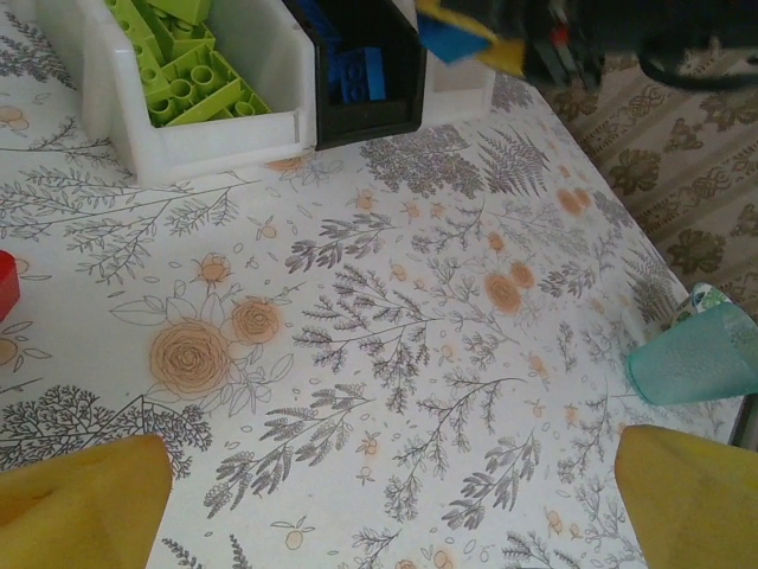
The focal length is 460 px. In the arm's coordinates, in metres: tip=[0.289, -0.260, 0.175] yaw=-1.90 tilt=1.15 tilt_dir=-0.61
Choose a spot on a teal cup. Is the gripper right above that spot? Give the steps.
Teal cup: at (693, 355)
Going straight down, the gripper lands at: (210, 539)
Offset right in the picture ≈ 0.353 m
Offset up in the picture ≈ 0.146 m
Picture right, in the arm's axes = (cos(yaw), sin(yaw)) = (cos(-1.90), sin(-1.90)) = (-0.323, -0.946)
Picture up, in the arm's axes = (-sin(yaw), cos(yaw)) = (0.946, -0.323)
Move = offset right · picture right + offset up · picture up = 0.353 · (-0.323, -0.946) + 0.146 · (0.946, -0.323) = (0.024, -0.381) m
New position = tip + move = (0.289, -0.260) + (0.024, -0.381) = (0.313, -0.641) m
Distance to move = √(0.024² + (-0.381)²) = 0.382 m
Lined up (within 0.02 m)? 0.382 ≥ 0.02, so no
